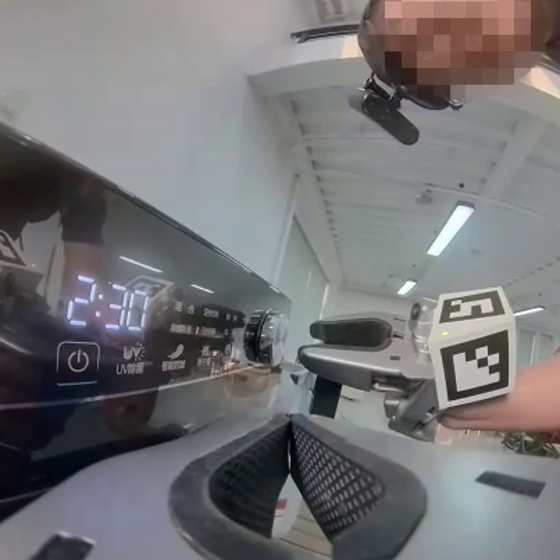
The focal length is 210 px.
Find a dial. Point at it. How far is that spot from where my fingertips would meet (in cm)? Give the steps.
Where the fingertips would meet: at (299, 407), depth ≈ 11.0 cm
Dial: at (266, 327), depth ≈ 21.9 cm
Forward = object depth − fingertip depth = 21.9 − 11.0 = 10.9 cm
Right of the fingertips ≈ -2.8 cm
Down from the fingertips ≈ -3.7 cm
Total distance = √(forward² + right² + down²) = √(10.9² + (-2.8)² + (-3.7)²) = 11.8 cm
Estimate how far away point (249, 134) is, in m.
1.183
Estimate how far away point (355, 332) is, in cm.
24.2
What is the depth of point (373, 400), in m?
3.748
